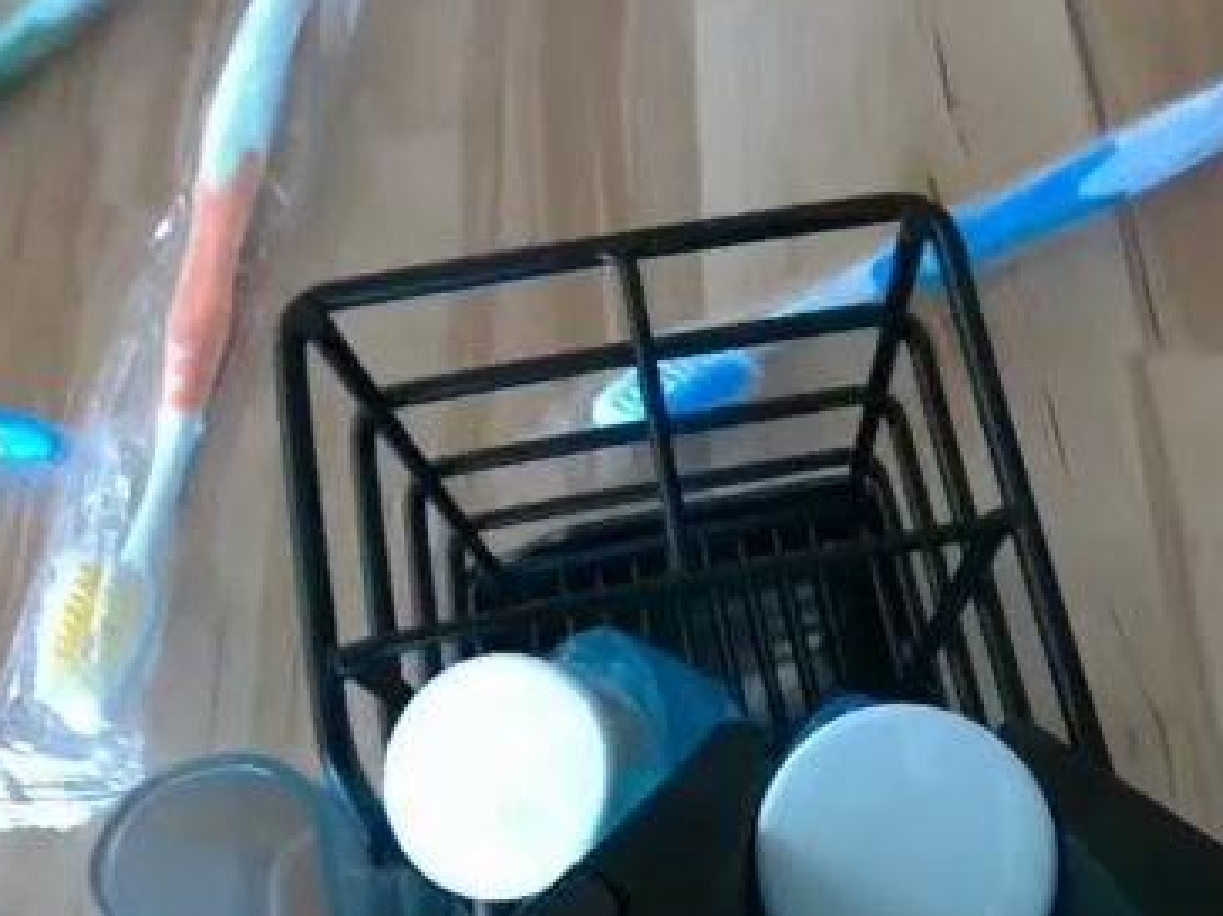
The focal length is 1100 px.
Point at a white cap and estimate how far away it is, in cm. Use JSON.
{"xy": [904, 820], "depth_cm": 8.0}
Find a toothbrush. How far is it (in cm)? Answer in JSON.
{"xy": [102, 594], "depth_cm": 19.2}
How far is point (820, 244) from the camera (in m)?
0.238
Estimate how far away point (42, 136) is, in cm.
24.3
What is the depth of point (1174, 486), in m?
0.223
